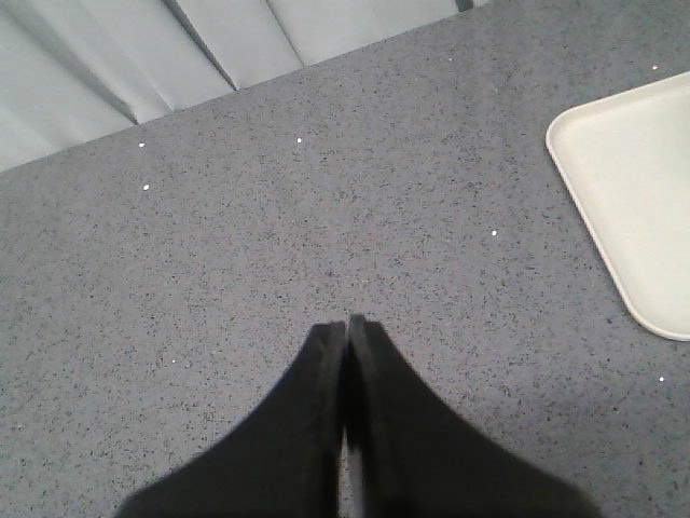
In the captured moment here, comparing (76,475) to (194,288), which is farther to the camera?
(194,288)

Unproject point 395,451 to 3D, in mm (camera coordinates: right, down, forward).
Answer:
(6, 28, 70)

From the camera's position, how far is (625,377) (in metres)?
0.347

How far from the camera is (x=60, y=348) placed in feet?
1.698

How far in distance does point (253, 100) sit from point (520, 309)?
40.5 centimetres

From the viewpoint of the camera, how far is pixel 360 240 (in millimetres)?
476

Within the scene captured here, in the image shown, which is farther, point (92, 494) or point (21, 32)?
point (21, 32)

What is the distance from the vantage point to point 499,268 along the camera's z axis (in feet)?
1.375

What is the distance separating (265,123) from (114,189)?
196mm

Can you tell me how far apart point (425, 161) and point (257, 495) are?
1.518 ft

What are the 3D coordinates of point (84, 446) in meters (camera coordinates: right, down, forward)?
(-0.220, 0.177, 0.448)

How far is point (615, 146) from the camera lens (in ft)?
1.459

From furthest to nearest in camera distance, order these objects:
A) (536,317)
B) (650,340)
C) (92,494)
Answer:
(92,494) > (536,317) > (650,340)

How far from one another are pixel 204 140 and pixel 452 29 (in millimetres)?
312

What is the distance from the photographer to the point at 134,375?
47.3 cm

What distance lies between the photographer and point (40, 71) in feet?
1.996

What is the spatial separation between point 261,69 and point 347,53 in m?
0.106

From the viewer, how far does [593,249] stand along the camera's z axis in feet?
1.323

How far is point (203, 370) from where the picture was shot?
45.3cm

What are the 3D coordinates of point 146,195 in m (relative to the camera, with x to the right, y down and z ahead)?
(-0.227, -0.044, 0.603)

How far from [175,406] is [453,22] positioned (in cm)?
49.3

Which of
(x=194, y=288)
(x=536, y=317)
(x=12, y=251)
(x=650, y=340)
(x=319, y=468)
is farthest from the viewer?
(x=12, y=251)

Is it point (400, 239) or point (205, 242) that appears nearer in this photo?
point (400, 239)
